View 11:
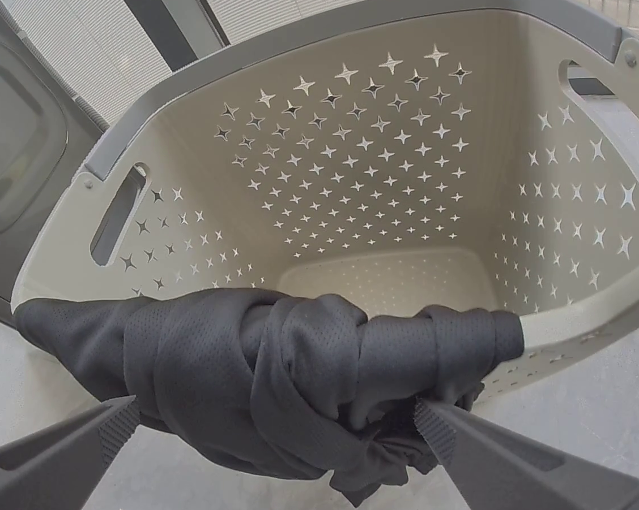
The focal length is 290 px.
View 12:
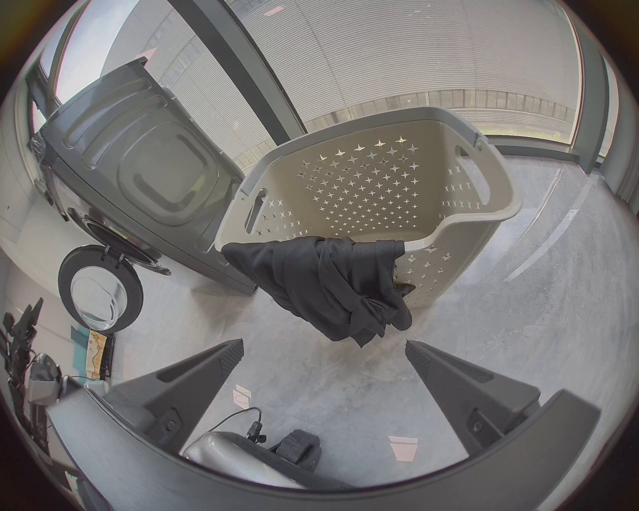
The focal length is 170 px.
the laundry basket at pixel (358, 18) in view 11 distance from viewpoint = 204 millimetres
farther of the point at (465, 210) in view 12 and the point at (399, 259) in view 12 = the point at (465, 210) in view 12
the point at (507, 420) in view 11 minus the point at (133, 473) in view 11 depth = -61 millimetres
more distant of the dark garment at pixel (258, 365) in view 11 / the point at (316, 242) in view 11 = the point at (316, 242) in view 11
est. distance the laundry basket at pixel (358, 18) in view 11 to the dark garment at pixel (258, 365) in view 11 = 262 millimetres
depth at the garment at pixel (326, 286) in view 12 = 193 millimetres
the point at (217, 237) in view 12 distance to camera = 241 millimetres
